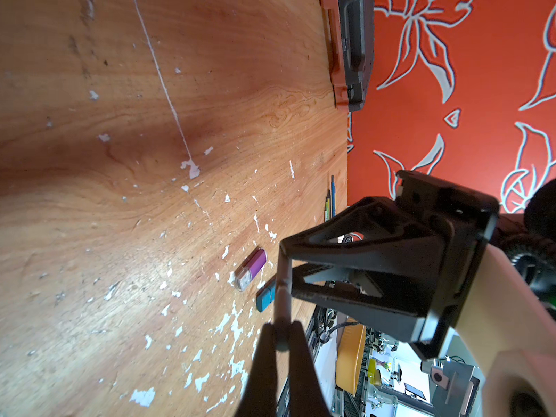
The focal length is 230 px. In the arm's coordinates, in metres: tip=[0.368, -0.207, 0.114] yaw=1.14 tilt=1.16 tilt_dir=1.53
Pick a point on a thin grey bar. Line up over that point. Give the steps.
Thin grey bar: at (284, 285)
Spot straight below the gripper: (137, 287)
Gap right in the image: about 0.020 m
Gap up in the image: about 0.009 m
Image right, in the arm's axes = (cos(yaw), sin(yaw)) = (cos(1.14), sin(1.14)) = (0.418, 0.909)
Image up, in the arm's axes = (-sin(yaw), cos(yaw)) = (-0.909, 0.418)
Move = gap right * image right + gap up * image up = 0.020 * (0.418, 0.909) + 0.009 * (-0.909, 0.418) = (0.000, 0.022) m
Target = tip + move = (0.368, -0.207) + (0.000, 0.022) = (0.368, -0.185) m
Distance to move = sqrt(0.000^2 + 0.022^2) = 0.022 m
Lined up already (within 0.02 m)? 0.022 >= 0.02, so no
